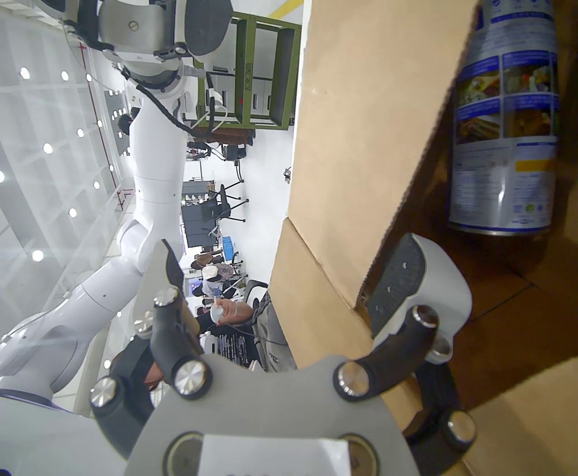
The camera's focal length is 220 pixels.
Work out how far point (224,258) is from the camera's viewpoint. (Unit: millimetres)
Point (224,258) sits about 4717mm away.
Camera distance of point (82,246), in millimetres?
Depth: 4542mm.
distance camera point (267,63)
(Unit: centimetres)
Around 146.2cm.
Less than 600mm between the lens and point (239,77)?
no
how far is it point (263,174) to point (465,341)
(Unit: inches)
Around 107.2in.
